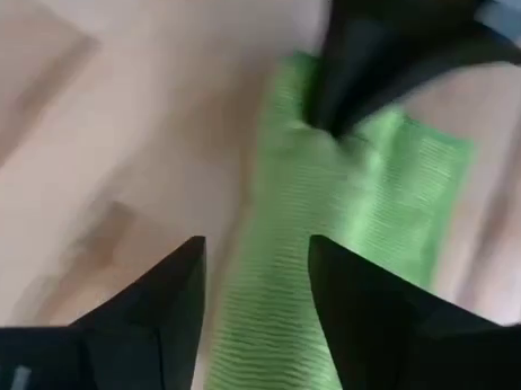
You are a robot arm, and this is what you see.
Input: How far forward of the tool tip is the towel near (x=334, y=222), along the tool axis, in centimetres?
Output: 5.9 cm
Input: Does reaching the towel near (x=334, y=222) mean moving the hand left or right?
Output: Right
